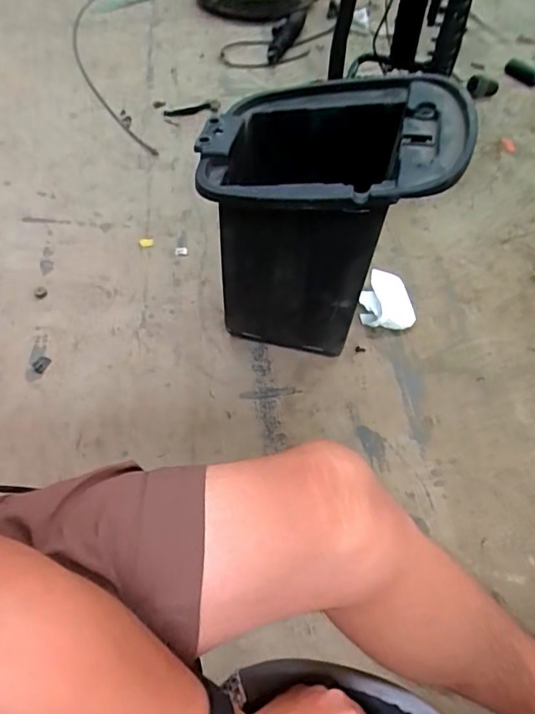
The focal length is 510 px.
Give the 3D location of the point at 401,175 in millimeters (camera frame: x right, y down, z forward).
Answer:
(135, -183, 516)

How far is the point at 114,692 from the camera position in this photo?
27.0cm

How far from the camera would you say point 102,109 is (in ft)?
3.920

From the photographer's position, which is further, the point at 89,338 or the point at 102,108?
the point at 102,108

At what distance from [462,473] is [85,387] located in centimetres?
56.2

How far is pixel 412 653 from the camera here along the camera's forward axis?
0.406 m

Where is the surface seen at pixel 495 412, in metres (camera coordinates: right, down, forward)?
(0.341, 0.083, 0.766)

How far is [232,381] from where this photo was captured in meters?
0.787

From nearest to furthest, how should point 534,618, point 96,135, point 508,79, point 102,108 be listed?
point 534,618, point 96,135, point 102,108, point 508,79

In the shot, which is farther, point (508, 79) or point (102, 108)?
point (508, 79)

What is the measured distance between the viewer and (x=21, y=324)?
84.1cm

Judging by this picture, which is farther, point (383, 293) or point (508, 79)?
point (508, 79)

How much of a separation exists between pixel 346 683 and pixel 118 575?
0.227 meters

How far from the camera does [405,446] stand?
0.727 m

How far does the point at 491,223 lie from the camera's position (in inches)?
39.48

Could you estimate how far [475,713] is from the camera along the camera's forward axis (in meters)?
0.549

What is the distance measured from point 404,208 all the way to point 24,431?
31.64 inches

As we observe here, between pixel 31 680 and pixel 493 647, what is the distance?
1.185 feet

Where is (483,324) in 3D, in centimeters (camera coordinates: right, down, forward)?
(36.3, -5.5, 85.8)

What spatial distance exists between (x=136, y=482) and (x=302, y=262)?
0.378m

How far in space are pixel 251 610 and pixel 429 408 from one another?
487 mm

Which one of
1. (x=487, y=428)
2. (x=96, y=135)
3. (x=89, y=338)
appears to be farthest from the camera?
(x=96, y=135)

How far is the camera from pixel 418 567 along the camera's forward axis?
40.0cm
